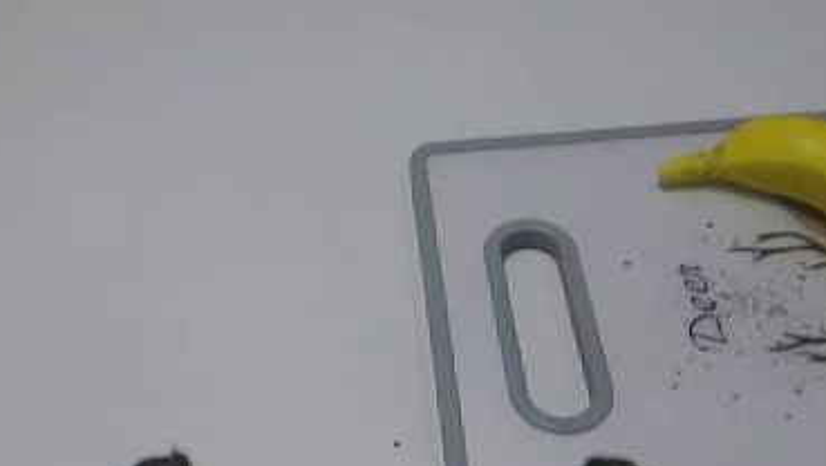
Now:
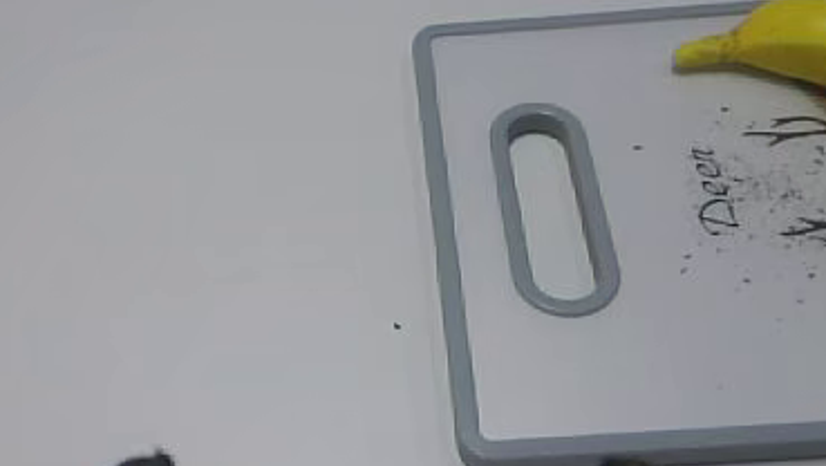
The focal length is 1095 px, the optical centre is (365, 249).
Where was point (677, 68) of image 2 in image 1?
[662, 184]
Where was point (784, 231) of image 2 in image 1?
[771, 347]
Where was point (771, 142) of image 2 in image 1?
[755, 257]
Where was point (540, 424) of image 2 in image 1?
out of view
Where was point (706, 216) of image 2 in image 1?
[695, 331]
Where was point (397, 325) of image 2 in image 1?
[396, 443]
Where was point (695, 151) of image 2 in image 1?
[682, 266]
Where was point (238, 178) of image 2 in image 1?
[241, 295]
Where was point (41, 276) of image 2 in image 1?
[50, 396]
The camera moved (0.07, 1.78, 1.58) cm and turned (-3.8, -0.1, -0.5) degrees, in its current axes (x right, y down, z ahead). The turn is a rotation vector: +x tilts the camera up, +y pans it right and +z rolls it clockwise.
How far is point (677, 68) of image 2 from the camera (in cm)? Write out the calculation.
Match in image 1: (662, 184)
Lens distortion: small
Without the rotation = (662, 184) rotated by (3.8, 0.1, 0.5) degrees = (667, 113)
Shift in y = 113 − 68 = 45 px
Pixels from centre = 113 − 249 = -136 px
Depth = (focal length × move down − pixels from centre × move ahead) ÷ shift = (1095 × 1.78 − (-136) × 1.58) ÷ 45 = (1949.1 − (-214.88)) ÷ 45 = 2163.98 ÷ 45 = 48.1 cm
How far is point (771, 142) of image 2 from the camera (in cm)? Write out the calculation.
Match in image 1: (755, 257)
Lens distortion: small
Without the rotation = (755, 257) rotated by (3.8, 0.1, 0.5) degrees = (758, 188)
Shift in y = 188 − 142 = 46 px
Pixels from centre = 188 − 249 = -61 px
Depth = (focal length × move down − pixels from centre × move ahead) ÷ shift = (1095 × 1.78 − (-61) × 1.58) ÷ 46 = (1949.1 − (-96.38)) ÷ 46 = 2045.48 ÷ 46 = 44.5 cm
